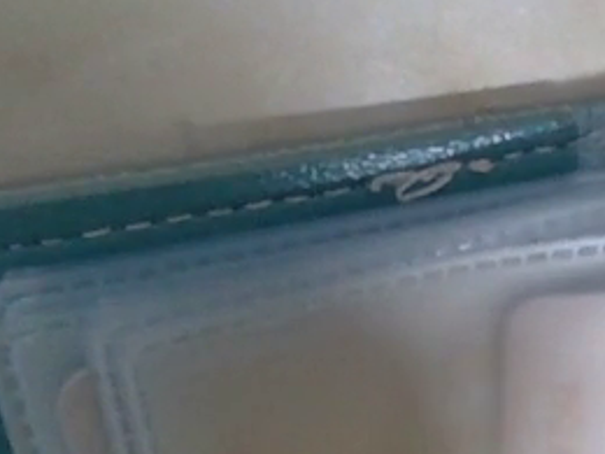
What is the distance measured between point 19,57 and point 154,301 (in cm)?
1.9

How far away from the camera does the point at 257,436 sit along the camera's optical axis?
7.5cm

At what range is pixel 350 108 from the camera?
0.073 meters

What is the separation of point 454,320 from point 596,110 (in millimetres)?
22

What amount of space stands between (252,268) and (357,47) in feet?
0.061

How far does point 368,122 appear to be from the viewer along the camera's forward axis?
0.243ft

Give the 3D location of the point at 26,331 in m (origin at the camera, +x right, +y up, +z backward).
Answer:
(-0.020, -0.008, -0.070)

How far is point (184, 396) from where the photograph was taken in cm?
7.2

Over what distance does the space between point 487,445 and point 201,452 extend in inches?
1.00

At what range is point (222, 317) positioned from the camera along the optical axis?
2.81 inches

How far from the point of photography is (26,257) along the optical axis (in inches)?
2.74

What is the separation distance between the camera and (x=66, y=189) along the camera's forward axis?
2.73 inches

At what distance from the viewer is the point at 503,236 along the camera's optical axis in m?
0.073

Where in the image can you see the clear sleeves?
(289, 452)

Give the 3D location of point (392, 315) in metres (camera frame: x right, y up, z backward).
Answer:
(0.007, -0.007, -0.073)
